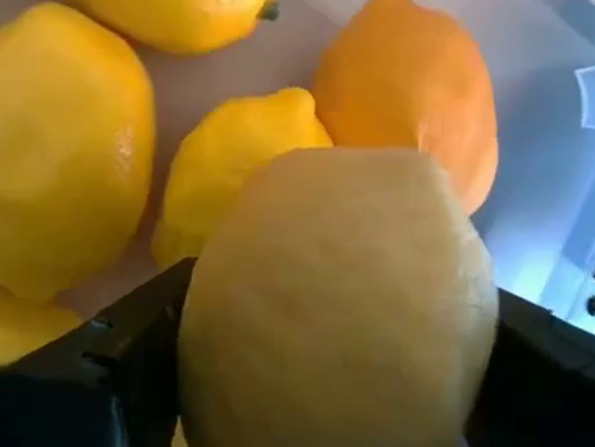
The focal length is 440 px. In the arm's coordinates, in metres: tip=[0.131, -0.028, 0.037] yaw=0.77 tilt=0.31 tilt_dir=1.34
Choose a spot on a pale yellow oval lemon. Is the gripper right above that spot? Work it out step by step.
Pale yellow oval lemon: at (339, 300)
Spot straight below the gripper: (318, 280)
Error right in the picture ≈ -0.012 m, after correcting for the viewing angle (in raw pixels, the point is right of the landing spot)
Error up in the picture ≈ 0.013 m, after correcting for the viewing angle (in raw pixels, the point is below the landing spot)
Picture right, in the arm's axes = (cos(yaw), sin(yaw)) = (cos(0.77), sin(0.77)) = (0.718, 0.696)
Picture up, in the arm's axes = (-sin(yaw), cos(yaw)) = (-0.696, 0.718)
Move = error right × picture right + error up × picture up = -0.012 × (0.718, 0.696) + 0.013 × (-0.696, 0.718) = (-0.018, 0.001) m
Goal = tip + move = (0.131, -0.028) + (-0.018, 0.001) = (0.113, -0.027) m
Length of the move = √((-0.018)² + 0.001²) = 0.018 m
Lined up (within 0.02 m)? 0.018 < 0.02, so yes
